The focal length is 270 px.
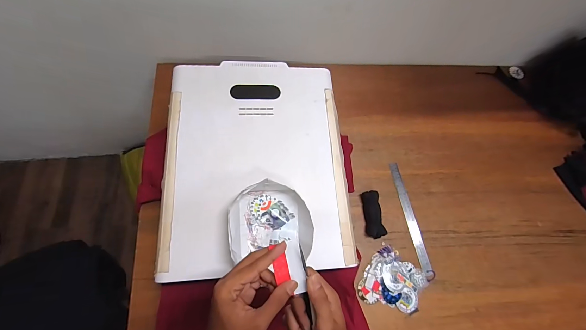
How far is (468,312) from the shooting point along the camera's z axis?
0.726 meters

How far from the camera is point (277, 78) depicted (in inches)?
27.78

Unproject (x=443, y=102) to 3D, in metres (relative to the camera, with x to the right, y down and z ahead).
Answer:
(0.526, -0.217, 0.961)

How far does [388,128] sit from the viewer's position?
90.5 cm

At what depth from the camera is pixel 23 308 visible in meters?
0.815

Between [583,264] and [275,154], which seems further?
[583,264]

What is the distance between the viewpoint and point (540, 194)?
2.864ft

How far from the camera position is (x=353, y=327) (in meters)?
0.668

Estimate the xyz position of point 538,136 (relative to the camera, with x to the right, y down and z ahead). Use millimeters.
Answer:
(864, -101, 966)

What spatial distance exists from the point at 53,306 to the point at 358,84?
47.64 inches

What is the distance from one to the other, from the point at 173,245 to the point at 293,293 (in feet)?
0.993

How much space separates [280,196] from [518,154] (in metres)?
0.864

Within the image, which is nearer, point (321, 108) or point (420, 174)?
point (321, 108)

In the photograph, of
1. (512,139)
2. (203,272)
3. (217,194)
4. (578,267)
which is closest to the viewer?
(203,272)

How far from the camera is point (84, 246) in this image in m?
0.930

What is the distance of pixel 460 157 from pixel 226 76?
30.74 inches

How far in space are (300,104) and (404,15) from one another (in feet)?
1.821

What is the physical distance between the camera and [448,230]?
79.9cm

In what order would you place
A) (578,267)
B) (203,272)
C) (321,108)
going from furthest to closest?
1. (578,267)
2. (321,108)
3. (203,272)

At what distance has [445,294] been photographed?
0.730 meters

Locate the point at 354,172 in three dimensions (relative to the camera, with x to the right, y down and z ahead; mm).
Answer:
(187, 24, 832)

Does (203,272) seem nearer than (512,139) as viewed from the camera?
Yes

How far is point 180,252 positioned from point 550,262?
3.322 ft
